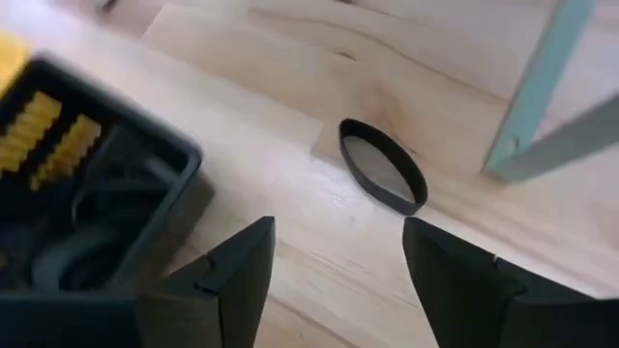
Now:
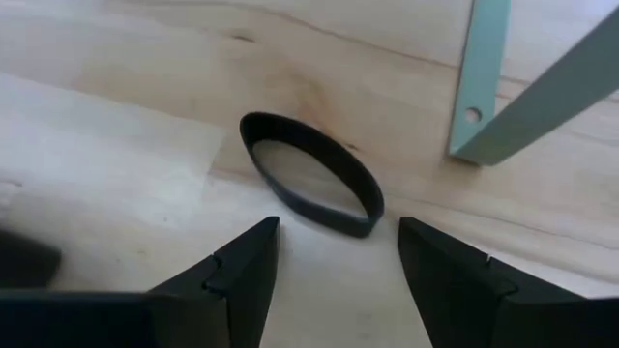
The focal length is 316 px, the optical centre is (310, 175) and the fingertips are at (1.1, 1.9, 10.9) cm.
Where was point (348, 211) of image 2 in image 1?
[401, 196]
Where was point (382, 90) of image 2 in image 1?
[445, 111]
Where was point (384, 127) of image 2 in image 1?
[441, 139]
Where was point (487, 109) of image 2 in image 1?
[525, 139]
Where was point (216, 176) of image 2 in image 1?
[314, 155]
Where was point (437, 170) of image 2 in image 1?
[474, 178]
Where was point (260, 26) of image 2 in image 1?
[360, 48]
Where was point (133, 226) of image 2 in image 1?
[258, 181]
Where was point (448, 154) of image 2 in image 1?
[484, 168]
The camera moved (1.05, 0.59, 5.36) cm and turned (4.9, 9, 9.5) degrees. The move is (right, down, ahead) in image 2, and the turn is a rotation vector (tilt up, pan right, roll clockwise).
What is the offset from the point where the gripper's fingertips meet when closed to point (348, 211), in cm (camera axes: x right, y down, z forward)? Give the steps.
Same point in image 1: (401, 196)
Lens distortion: small
With the camera's turn undone = (401, 196) rotated by (-4.9, -9, -9.5) degrees = (354, 211)
Shift in x = 354 − 348 = 6 px, too small to triangulate
Depth by eye ≈ 11.6 cm
Right of the camera = (x − centre x) × depth / focal length = (348 − 310) × 11.6 / 316 = 1.4 cm
Down from the camera = (y − centre y) × depth / focal length = (211 − 175) × 11.6 / 316 = 1.3 cm
From the fingertips = (right, down, depth) − fingertips = (1.4, 1.3, 11.6) − (1.1, 1.9, 10.9) = (0.3, -0.6, 0.7) cm
Would the fingertips close on that exact spot? maybe
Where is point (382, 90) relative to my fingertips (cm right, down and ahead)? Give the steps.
Same point in image 1: (445, 111)
Lens distortion: small
With the camera's turn undone = (445, 111) rotated by (-4.9, -9, -9.5) degrees = (379, 125)
Shift in y = 125 − 90 = 35 px
Pixels from centre = 125 − 175 = -50 px
Depth = (focal length × move down − pixels from centre × move ahead) / shift = (316 × 0.59 − (-50) × 5.36) / 35 = (186.44 − (-268)) / 35 = 454.44 / 35 = 13.0 cm
Right of the camera = (x − centre x) × depth / focal length = (382 − 310) × 13.0 / 316 = 3.0 cm
Down from the camera = (y − centre y) × depth / focal length = (90 − 175) × 13.0 / 316 = -3.5 cm
From the fingertips = (right, down, depth) − fingertips = (3.0, -3.5, 13.0) − (1.1, 1.9, 10.9) = (1.9, -5.4, 2.1) cm
Would the fingertips close on that exact spot? no
